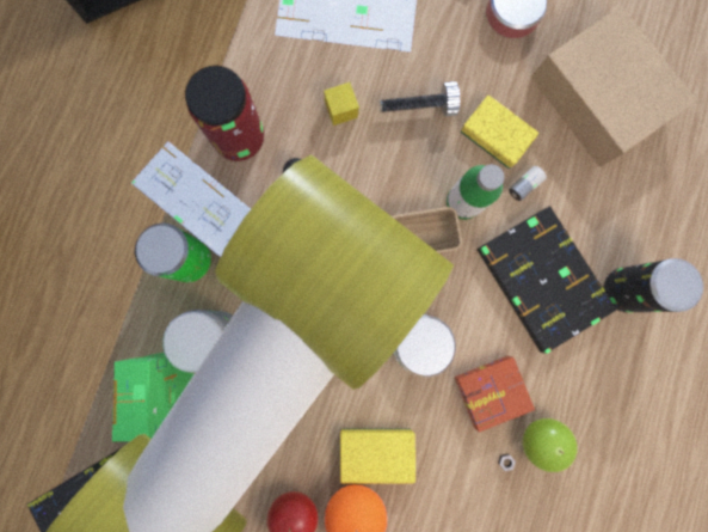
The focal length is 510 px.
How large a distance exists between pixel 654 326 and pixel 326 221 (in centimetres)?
66.5

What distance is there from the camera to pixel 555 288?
0.731 m

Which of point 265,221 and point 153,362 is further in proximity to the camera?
point 153,362

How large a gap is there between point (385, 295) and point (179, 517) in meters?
0.211

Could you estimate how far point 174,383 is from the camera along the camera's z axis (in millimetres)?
640

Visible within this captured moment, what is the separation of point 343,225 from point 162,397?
1.379 feet

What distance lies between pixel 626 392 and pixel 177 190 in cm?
66.7

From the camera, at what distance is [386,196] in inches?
29.94

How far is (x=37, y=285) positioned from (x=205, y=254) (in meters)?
1.242

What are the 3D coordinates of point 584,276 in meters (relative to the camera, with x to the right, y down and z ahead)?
(0.328, 0.015, 0.734)

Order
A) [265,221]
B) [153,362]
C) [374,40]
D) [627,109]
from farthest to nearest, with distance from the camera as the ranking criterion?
[374,40]
[627,109]
[153,362]
[265,221]

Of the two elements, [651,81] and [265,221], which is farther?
[651,81]

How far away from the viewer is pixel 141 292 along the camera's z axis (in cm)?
73.5

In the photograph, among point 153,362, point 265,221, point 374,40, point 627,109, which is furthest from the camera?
point 374,40

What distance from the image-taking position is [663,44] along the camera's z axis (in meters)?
0.798

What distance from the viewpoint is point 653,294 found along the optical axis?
63.8 cm

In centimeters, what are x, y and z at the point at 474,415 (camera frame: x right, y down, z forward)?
(16.5, 20.5, 70.6)

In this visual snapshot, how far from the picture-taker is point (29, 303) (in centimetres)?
163.5

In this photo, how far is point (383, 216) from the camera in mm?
302

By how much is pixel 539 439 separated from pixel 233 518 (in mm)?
443

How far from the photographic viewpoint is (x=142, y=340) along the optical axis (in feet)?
2.391

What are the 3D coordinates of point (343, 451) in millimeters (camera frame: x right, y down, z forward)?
(-15, 251, 695)
